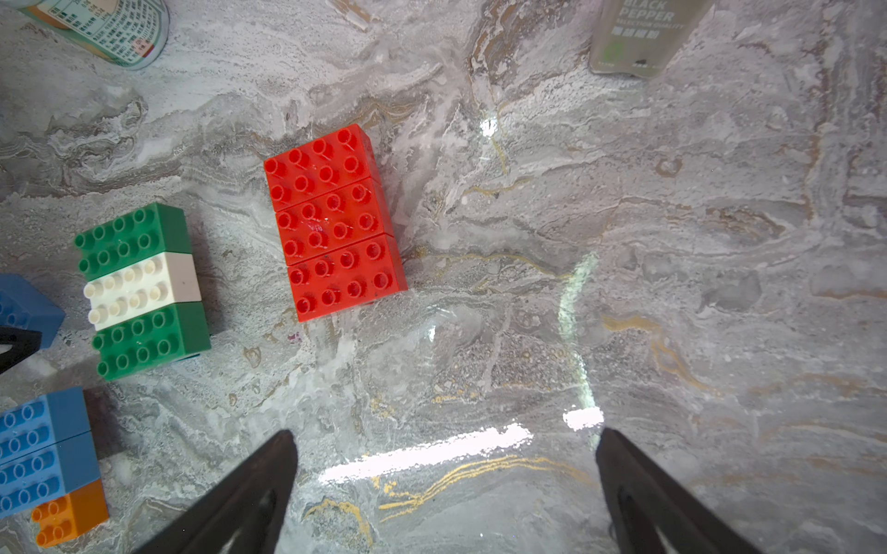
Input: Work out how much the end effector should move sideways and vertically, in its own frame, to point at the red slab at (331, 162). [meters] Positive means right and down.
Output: (-0.069, -0.059)
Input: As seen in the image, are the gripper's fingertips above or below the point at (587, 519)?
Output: above
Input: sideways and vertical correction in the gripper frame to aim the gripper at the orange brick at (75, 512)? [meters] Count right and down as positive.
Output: (-0.251, 0.144)
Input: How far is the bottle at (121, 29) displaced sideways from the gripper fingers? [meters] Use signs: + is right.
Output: -0.239
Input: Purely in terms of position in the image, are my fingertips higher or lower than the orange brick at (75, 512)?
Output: higher
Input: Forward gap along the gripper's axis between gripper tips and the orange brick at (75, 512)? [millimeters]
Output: 56
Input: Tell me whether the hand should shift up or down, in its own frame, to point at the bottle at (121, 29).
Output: up
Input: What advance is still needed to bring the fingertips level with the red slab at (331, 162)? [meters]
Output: 0.129
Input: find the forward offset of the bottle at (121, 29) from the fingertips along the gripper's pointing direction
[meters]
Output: 0.213
